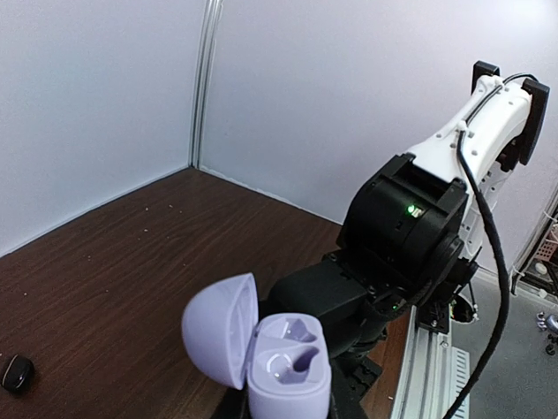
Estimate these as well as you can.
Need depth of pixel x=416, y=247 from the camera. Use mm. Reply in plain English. I'd estimate 174 mm.
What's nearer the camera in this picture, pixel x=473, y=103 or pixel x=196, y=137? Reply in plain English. It looks like pixel x=473, y=103 is nearer.
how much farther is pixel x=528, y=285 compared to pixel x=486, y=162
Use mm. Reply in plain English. 424 mm.
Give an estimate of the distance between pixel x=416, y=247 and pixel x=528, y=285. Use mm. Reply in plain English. About 791 mm, straight-line.
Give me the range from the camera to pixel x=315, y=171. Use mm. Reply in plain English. About 779 mm from the camera.
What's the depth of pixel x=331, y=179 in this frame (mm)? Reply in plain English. The camera is 767 mm from pixel x=331, y=179.
